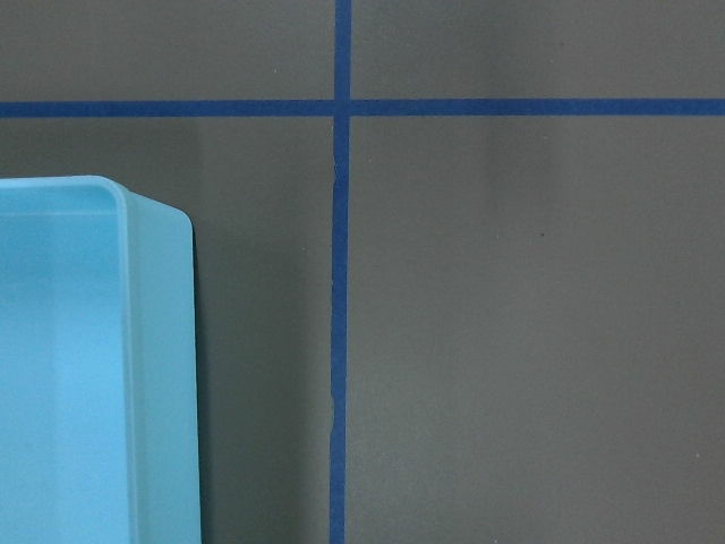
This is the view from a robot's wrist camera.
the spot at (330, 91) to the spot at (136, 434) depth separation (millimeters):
90
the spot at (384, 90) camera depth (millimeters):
332
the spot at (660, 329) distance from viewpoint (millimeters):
333
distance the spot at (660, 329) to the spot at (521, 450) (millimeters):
118
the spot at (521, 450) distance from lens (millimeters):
341
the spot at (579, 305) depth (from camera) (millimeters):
334
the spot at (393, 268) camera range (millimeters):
338
